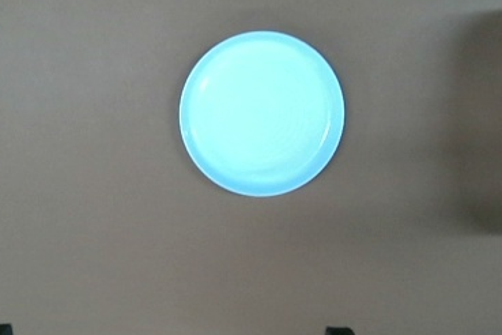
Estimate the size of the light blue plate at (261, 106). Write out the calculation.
True size ≈ 18.7 cm
Edges: (180, 113), (344, 113)
Size in pixels = 344 − 180 = 164 px
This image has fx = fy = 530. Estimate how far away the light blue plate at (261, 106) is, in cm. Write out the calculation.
Depth = focal length × true size ÷ size in pixels = 530 × 18.7 ÷ 164 = 60.4 cm
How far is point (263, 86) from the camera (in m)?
0.606
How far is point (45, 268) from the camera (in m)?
0.654
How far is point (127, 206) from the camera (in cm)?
64.0
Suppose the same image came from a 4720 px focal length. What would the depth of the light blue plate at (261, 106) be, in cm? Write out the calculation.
Depth = focal length × true size ÷ size in pixels = 4720 × 18.7 ÷ 164 = 538.2 cm
